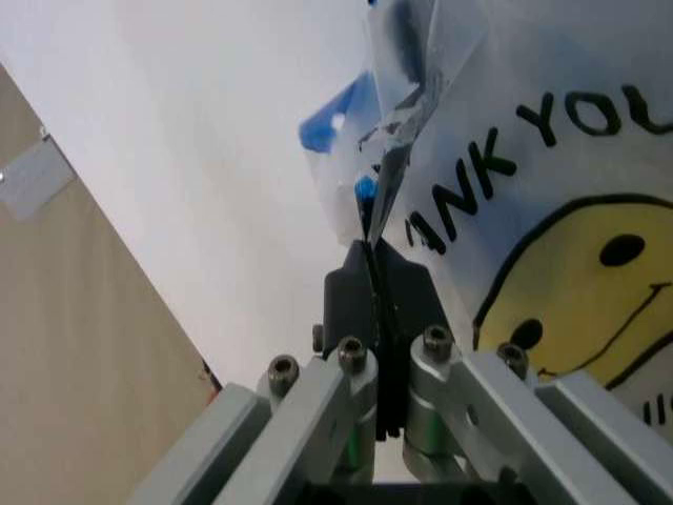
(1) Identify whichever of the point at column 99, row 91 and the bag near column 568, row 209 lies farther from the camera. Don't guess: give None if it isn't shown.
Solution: The point at column 99, row 91
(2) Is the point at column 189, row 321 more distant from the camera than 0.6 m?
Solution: Yes
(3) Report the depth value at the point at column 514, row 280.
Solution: About 0.217 m
